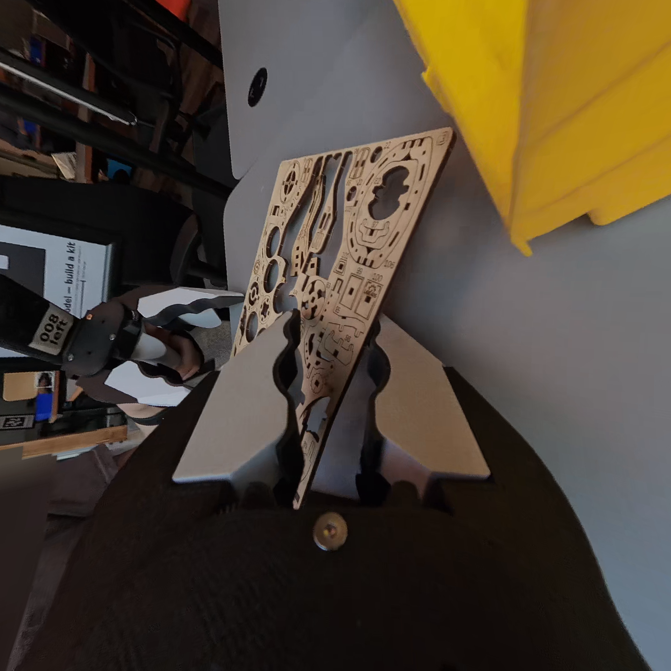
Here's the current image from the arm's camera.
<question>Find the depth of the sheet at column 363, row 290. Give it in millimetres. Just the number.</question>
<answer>122</answer>
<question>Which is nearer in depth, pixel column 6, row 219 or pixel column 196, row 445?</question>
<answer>pixel column 196, row 445</answer>
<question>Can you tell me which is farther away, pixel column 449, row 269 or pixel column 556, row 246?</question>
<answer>pixel column 449, row 269</answer>
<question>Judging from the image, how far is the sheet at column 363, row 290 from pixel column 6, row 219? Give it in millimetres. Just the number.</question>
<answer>556</answer>
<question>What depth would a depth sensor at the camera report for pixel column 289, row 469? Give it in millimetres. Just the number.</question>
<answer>76</answer>
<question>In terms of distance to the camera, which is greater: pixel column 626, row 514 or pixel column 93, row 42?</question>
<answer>pixel column 93, row 42</answer>
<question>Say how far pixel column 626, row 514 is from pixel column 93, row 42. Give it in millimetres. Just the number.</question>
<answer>2283</answer>
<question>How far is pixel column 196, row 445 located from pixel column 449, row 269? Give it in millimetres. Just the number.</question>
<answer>120</answer>
